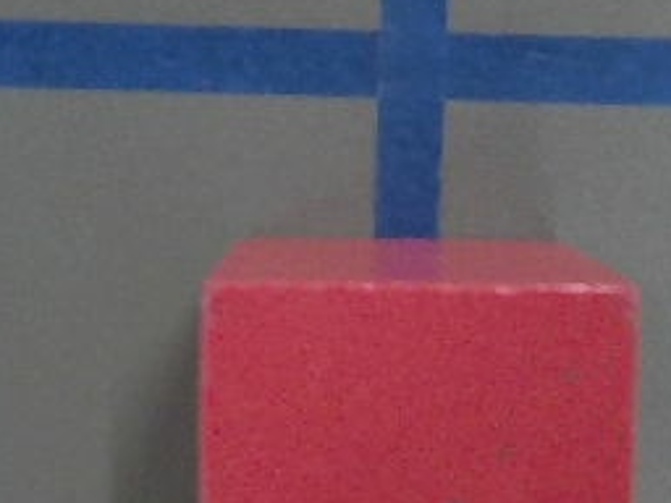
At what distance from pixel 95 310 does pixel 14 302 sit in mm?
13

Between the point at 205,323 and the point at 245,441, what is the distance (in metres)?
0.014

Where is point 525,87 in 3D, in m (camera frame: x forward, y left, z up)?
(0.183, -0.029, 0.025)

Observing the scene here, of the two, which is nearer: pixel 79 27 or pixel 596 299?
pixel 596 299

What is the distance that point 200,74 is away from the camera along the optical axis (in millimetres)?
183

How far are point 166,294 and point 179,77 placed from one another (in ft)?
0.110

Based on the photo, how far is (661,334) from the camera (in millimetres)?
186

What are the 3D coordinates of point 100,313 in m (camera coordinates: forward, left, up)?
(0.187, 0.036, -0.010)

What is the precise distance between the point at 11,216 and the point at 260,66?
45 millimetres

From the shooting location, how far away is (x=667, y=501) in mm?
189

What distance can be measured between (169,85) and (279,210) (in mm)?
25

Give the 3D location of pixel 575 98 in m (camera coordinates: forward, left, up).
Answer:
(0.183, -0.036, 0.023)

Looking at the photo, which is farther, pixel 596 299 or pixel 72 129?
pixel 72 129

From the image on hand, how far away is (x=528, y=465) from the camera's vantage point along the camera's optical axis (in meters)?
0.138

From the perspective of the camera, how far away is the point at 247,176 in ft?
0.605

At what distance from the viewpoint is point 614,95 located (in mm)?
183

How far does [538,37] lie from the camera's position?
0.182 m

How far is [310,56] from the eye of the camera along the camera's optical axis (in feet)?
0.598

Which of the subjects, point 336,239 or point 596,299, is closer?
point 596,299

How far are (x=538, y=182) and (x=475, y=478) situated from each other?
6.0cm

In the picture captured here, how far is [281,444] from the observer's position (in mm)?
139
